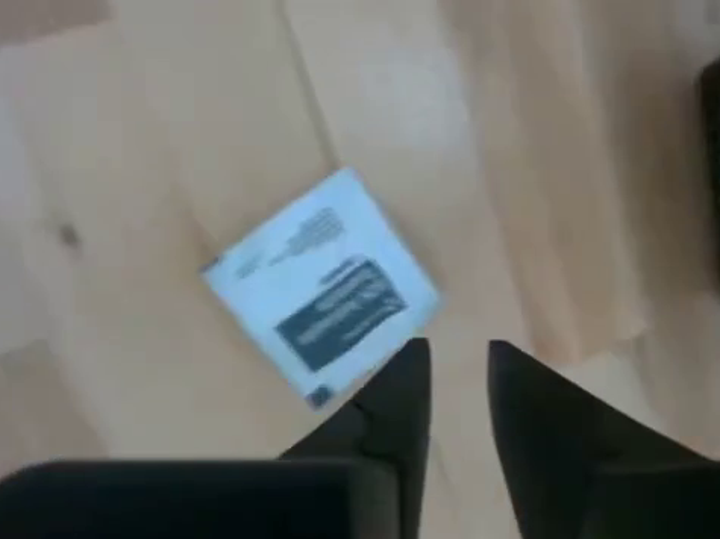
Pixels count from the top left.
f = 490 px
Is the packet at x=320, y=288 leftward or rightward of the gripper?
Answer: Hmm, left.
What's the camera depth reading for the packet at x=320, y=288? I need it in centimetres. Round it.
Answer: It's about 15 cm away.
